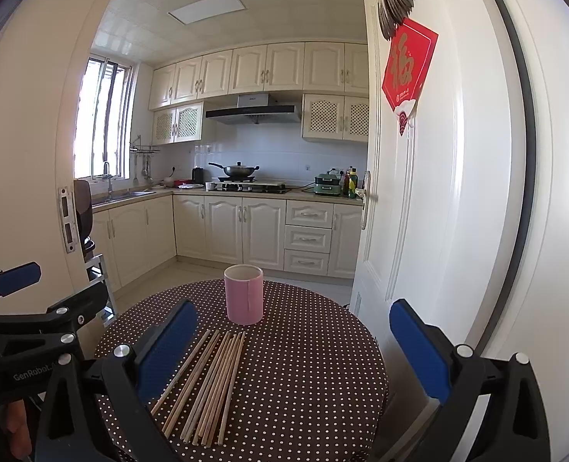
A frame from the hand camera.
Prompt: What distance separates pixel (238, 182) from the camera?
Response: Around 223.1 cm.

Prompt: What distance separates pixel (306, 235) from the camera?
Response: Around 203.2 cm.

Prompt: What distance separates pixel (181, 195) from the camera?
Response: Around 221.0 cm.

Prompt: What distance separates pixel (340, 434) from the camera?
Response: Around 21.8 cm.

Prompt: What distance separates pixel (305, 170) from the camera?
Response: Around 241.6 cm.

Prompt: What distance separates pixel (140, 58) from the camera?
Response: Around 176.9 cm.

